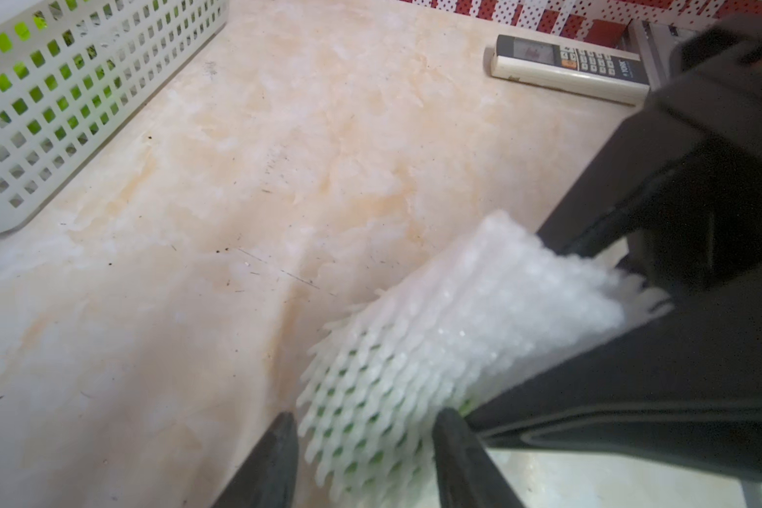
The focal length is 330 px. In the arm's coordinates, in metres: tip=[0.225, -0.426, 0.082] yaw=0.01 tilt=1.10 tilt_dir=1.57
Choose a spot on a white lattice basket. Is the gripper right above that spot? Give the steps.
White lattice basket: pixel (14, 84)
Spot straight below the gripper: (365, 429)
Error right in the picture ≈ -0.177 m
Error up in the picture ≈ 0.143 m
Picture right, in the arm's axes = (cos(yaw), sin(yaw)) = (cos(0.01), sin(0.01)) = (1.000, 0.010)
Picture up, in the arm's axes = (-sin(yaw), cos(yaw)) = (-0.010, 1.000)
Move = error right × picture right + error up × picture up = -0.177 × (1.000, 0.010) + 0.143 × (-0.010, 1.000) = (-0.178, 0.141) m
New position = tip + move = (0.225, -0.426) + (-0.178, 0.141) = (0.047, -0.285) m
Distance to move = √((-0.178)² + 0.141²) = 0.227 m
Lined up (within 0.02 m)? 0.227 ≥ 0.02, so no
